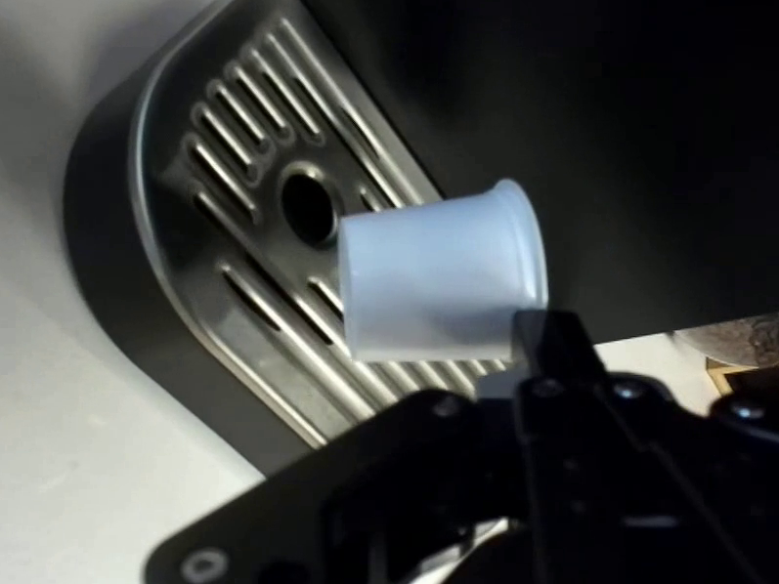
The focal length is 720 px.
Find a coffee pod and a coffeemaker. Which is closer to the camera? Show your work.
Coffee pod: pixel (436, 277), depth ≈ 17.1 cm
Coffeemaker: pixel (245, 234), depth ≈ 20.1 cm
Compare the depths: 17.1 < 20.1
Answer: coffee pod
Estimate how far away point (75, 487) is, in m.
0.191
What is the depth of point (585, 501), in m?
0.091
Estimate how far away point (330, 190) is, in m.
0.234
